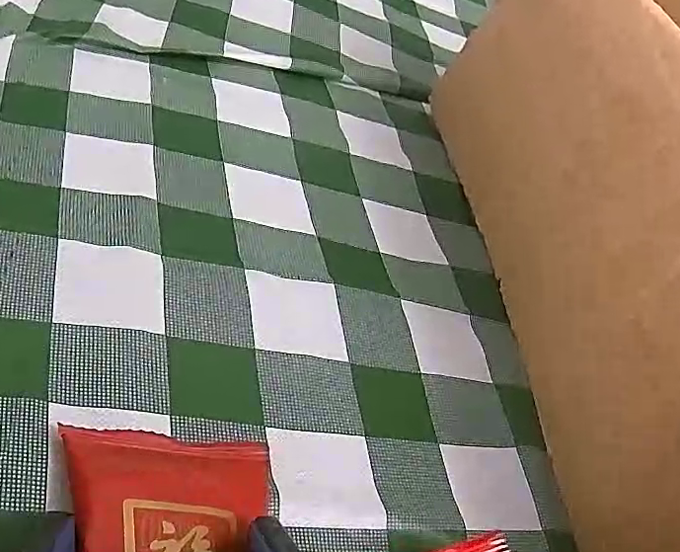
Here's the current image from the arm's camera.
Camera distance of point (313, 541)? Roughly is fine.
In camera coordinates, point (313, 541) has a depth of 0.19 meters.
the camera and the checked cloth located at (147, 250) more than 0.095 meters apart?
yes
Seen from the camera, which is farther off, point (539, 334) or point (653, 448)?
In terms of distance to the camera, between point (539, 334) and point (653, 448) the larger belongs to point (539, 334).
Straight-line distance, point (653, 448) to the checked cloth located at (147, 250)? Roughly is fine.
The distance separating point (653, 448) and the checked cloth located at (147, 250) is roughly 0.17 meters.
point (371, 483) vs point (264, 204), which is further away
For point (371, 483) versus point (264, 204), the deeper object is point (264, 204).
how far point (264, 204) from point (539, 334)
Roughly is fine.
Between point (264, 204) and point (539, 334), the distance is 0.12 meters.
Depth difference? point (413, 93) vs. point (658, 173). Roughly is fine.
Point (413, 93) is more remote from the camera than point (658, 173) by 0.16 meters.
